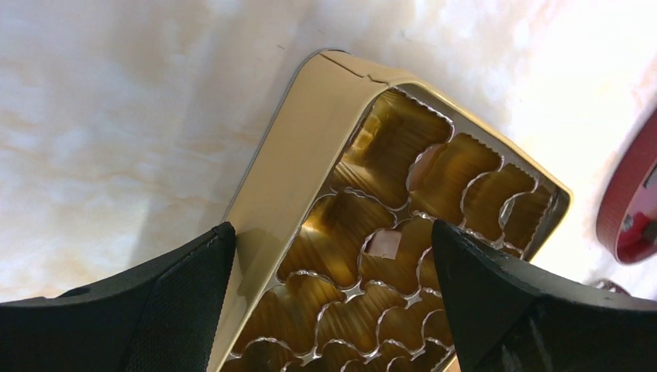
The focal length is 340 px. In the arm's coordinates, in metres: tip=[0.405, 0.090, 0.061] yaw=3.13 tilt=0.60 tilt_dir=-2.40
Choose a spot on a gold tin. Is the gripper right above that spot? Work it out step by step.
Gold tin: pixel (294, 178)
Going straight down, the gripper lands at: (300, 190)
Offset right in the image ≈ -0.019 m
Offset up in the image ≈ 0.032 m
Image right, in the arm's axes = (cos(yaw), sin(yaw)) = (cos(3.13), sin(3.13)) = (-1.000, 0.012)
Image up, in the arm's axes = (-sin(yaw), cos(yaw)) = (-0.012, -1.000)
Move = offset right * image right + offset up * image up = -0.019 * (-1.000, 0.012) + 0.032 * (-0.012, -1.000) = (0.019, -0.032) m
Target = tip + move = (0.405, 0.090) + (0.019, -0.032) = (0.424, 0.058) m
Distance to move = sqrt(0.019^2 + (-0.032)^2) = 0.037 m
Lined up (within 0.02 m)? 0.037 >= 0.02, so no
